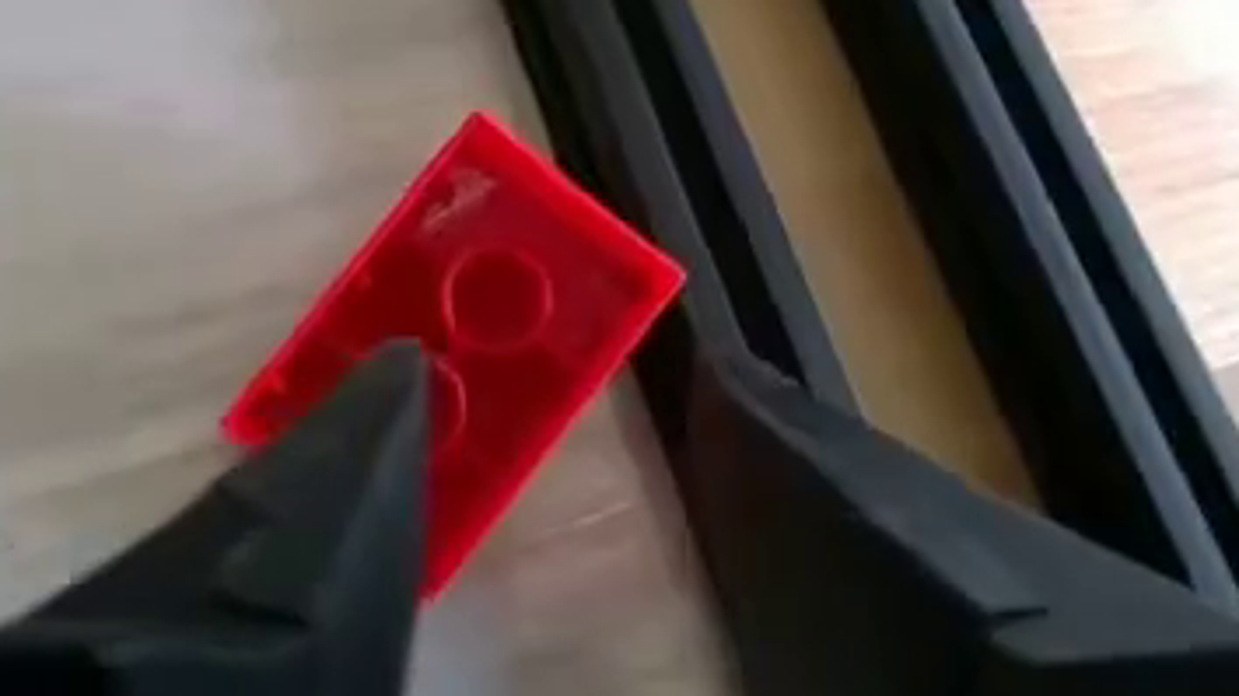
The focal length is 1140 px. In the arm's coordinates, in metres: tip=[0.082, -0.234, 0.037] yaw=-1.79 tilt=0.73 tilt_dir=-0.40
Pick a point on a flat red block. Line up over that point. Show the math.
Flat red block: pixel (456, 334)
Spot straight below the gripper: (519, 428)
Offset right in the picture ~ -0.007 m
Offset up in the picture ~ 0.011 m
Picture right, in the arm's axes = (cos(yaw), sin(yaw)) = (cos(-1.79), sin(-1.79)) = (-0.217, -0.976)
Picture up, in the arm's axes = (-sin(yaw), cos(yaw)) = (0.976, -0.217)
Move = offset right * picture right + offset up * picture up = -0.007 * (-0.217, -0.976) + 0.011 * (0.976, -0.217) = (0.012, 0.004) m
Goal = tip + move = (0.082, -0.234) + (0.012, 0.004) = (0.094, -0.230) m
Length of the move = sqrt(0.012**2 + 0.004**2) = 0.013 m
Lined up to begin with (within 0.02 m)? 0.013 < 0.02, so yes
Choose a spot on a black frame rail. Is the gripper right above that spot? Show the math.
Black frame rail: pixel (638, 29)
Spot straight below the gripper: (519, 428)
Offset right in the picture ~ 0.024 m
Offset up in the picture ~ 0.065 m
Picture right, in the arm's axes = (cos(yaw), sin(yaw)) = (cos(-1.79), sin(-1.79)) = (-0.217, -0.976)
Picture up, in the arm's axes = (-sin(yaw), cos(yaw)) = (0.976, -0.217)
Move = offset right * picture right + offset up * picture up = 0.024 * (-0.217, -0.976) + 0.065 * (0.976, -0.217) = (0.058, -0.038) m
Goal = tip + move = (0.082, -0.234) + (0.058, -0.038) = (0.140, -0.272) m
Length of the move = sqrt(0.058**2 + (-0.038)**2) = 0.069 m
Lined up (within 0.02 m)? 0.069 >= 0.02, so no
